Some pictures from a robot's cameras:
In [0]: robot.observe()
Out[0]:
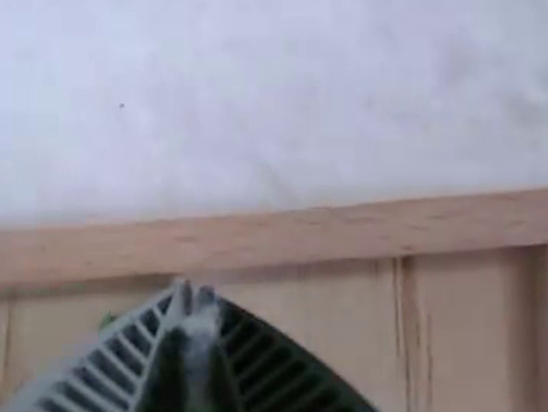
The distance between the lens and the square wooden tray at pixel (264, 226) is 0.132 m.
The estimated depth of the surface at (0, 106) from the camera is 0.126 m.
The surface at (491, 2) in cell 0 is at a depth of 0.136 m.
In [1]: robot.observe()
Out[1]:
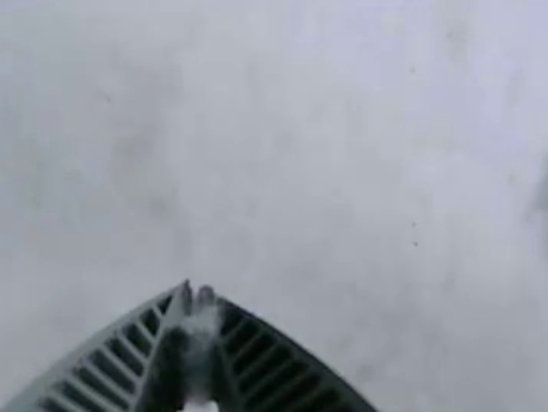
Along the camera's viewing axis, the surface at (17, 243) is 0.147 m out.
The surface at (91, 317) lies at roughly 0.150 m from the camera.
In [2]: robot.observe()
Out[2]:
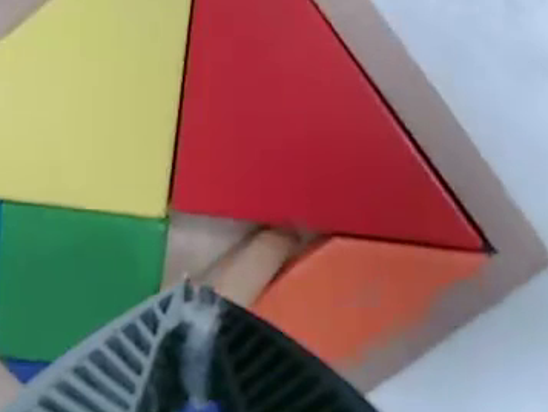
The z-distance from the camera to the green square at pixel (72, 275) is 0.150 m.
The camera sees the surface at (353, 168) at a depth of 0.150 m.
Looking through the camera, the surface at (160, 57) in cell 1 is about 0.146 m away.
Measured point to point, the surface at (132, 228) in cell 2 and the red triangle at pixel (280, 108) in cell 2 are 0.041 m apart.
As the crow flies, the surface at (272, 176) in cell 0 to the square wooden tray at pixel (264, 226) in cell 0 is 0.010 m.
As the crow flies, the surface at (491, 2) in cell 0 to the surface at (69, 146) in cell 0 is 0.086 m.
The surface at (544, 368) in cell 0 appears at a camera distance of 0.141 m.
